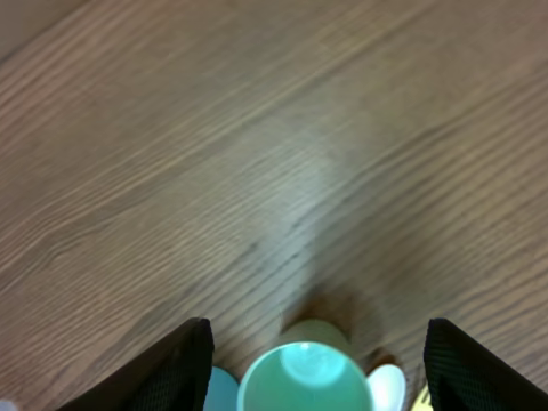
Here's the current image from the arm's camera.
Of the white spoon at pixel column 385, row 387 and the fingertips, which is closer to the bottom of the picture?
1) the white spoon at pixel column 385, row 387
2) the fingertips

1

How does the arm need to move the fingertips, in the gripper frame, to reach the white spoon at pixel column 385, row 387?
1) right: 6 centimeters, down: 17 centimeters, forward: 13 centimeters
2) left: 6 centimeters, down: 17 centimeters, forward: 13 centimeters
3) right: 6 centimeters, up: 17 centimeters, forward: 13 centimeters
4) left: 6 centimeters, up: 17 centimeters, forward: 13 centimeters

1

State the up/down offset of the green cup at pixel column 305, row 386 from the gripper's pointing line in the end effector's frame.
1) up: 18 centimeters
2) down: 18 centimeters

2

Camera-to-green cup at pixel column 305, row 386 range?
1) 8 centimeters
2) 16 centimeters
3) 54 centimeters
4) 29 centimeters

4

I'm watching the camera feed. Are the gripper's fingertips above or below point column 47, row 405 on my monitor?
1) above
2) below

1

